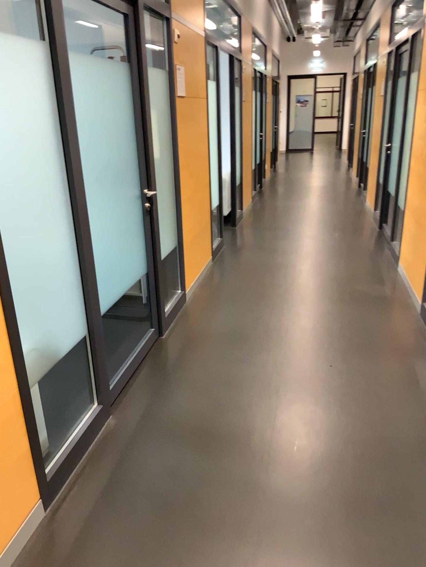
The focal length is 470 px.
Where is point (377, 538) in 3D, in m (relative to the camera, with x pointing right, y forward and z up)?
(0.60, 1.70, -0.94)

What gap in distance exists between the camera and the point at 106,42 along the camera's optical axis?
142 inches

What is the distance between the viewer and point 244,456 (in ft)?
6.97

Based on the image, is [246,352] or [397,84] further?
[397,84]

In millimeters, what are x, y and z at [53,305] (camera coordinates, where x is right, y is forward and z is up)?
(-647, 1917, -116)

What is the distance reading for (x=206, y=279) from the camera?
433 centimetres

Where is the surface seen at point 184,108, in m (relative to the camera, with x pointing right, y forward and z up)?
(-0.22, 3.73, 1.34)

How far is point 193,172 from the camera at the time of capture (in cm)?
394

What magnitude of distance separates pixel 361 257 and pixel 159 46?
9.22 ft

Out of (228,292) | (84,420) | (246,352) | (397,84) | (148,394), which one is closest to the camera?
(84,420)

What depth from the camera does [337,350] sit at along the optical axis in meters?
3.02

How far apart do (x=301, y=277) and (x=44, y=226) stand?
2916 millimetres

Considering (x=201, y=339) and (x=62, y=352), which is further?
(x=201, y=339)

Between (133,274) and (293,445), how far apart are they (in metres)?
1.32

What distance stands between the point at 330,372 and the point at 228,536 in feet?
4.22

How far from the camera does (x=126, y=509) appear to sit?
1.85 meters

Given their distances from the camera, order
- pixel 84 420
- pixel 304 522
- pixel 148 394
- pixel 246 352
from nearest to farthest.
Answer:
pixel 304 522, pixel 84 420, pixel 148 394, pixel 246 352

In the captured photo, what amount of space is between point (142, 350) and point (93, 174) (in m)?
1.25

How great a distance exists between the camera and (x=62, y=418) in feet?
7.41

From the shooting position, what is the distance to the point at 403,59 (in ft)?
14.3

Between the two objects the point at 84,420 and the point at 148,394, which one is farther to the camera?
the point at 148,394

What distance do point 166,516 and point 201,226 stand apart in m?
2.76

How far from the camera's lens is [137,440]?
224cm
